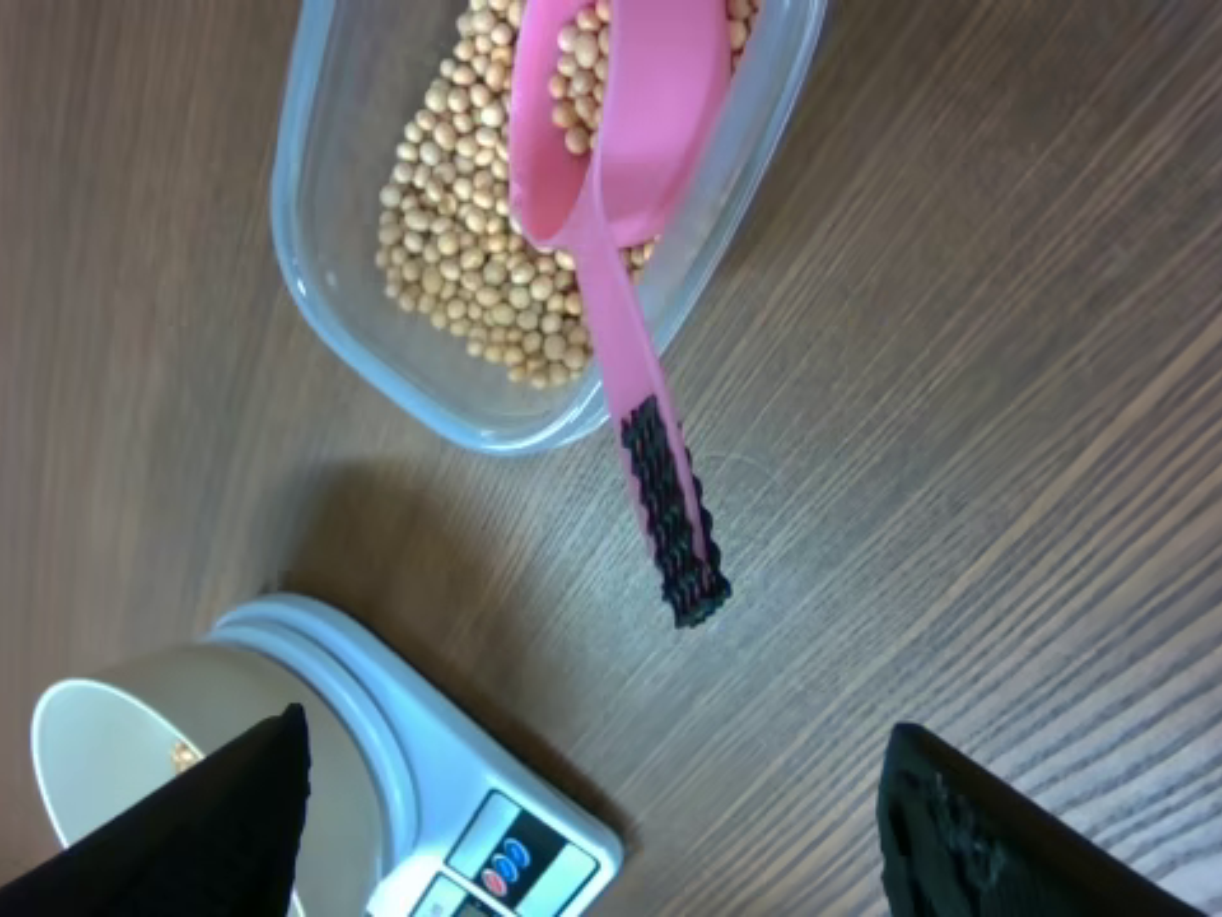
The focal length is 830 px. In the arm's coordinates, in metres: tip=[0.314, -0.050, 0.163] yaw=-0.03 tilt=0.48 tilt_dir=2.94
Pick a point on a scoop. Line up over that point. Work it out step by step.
Scoop: at (594, 202)
Going straight down, the gripper lands at: (735, 577)
Gap right in the picture ≈ -0.047 m
Gap up in the picture ≈ 0.057 m
Picture right, in the arm's axes = (cos(yaw), sin(yaw)) = (cos(-0.03), sin(-0.03)) = (1.000, -0.030)
Picture up, in the arm's axes = (-sin(yaw), cos(yaw)) = (0.030, 1.000)
Move = gap right × picture right + gap up × picture up = -0.047 × (1.000, -0.030) + 0.057 × (0.030, 1.000) = (-0.045, 0.058) m
New position = tip + move = (0.314, -0.050) + (-0.045, 0.058) = (0.269, 0.008) m
Distance to move = √((-0.045)² + 0.058²) = 0.073 m
Lined up to begin with (within 0.02 m)? 0.073 ≥ 0.02, so no
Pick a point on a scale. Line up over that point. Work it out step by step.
Scale: at (497, 849)
Going straight down, the gripper lands at: (735, 577)
Gap right in the picture ≈ -0.131 m
Gap up in the picture ≈ -0.218 m
Picture right, in the arm's axes = (cos(yaw), sin(yaw)) = (cos(-0.03), sin(-0.03)) = (1.000, -0.030)
Picture up, in the arm's axes = (-sin(yaw), cos(yaw)) = (0.030, 1.000)
Move = gap right × picture right + gap up × picture up = -0.131 × (1.000, -0.030) + (-0.218) × (0.030, 1.000) = (-0.138, -0.214) m
New position = tip + move = (0.314, -0.050) + (-0.138, -0.214) = (0.176, -0.264) m
Distance to move = √((-0.138)² + (-0.214)²) = 0.255 m
Lined up to begin with (within 0.02 m)? 0.255 ≥ 0.02, so no
